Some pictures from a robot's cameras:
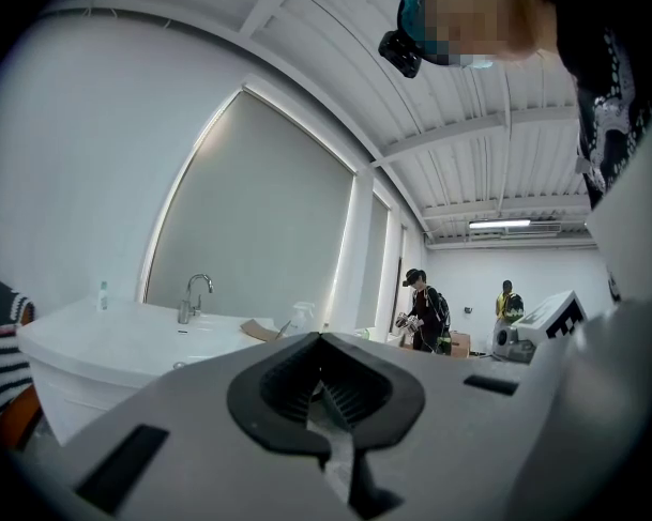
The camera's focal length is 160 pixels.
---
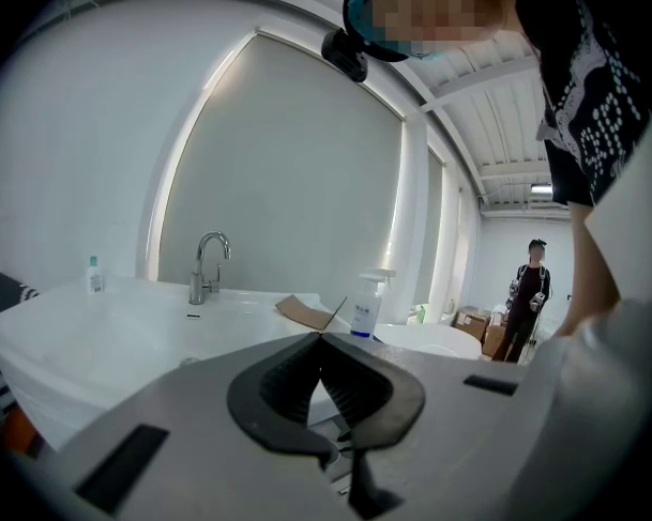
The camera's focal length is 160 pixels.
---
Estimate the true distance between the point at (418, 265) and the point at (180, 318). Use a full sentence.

Measured in 3D, the distance from the point at (418, 265) to the point at (180, 318) is 1.6m.

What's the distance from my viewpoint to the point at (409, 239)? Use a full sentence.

Looking through the camera, the point at (409, 239) is about 1.3m away.

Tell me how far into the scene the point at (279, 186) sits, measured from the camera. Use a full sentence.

The depth at the point at (279, 186) is 0.8m.

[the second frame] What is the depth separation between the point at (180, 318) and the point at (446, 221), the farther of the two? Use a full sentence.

The camera's distance to the point at (446, 221) is greater than its distance to the point at (180, 318) by 1.5m.

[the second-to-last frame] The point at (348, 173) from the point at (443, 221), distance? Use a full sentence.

Between the point at (348, 173) and the point at (443, 221), the distance is 2.8m.

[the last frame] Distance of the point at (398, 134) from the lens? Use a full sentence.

The point at (398, 134) sits 1.3m from the camera.

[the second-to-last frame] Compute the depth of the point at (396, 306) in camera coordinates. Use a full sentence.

Looking through the camera, the point at (396, 306) is about 3.1m away.

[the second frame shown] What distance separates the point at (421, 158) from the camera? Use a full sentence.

The camera's distance to the point at (421, 158) comes out to 1.2m.

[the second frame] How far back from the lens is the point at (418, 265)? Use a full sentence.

As far as I can tell, the point at (418, 265) is 1.3m from the camera.

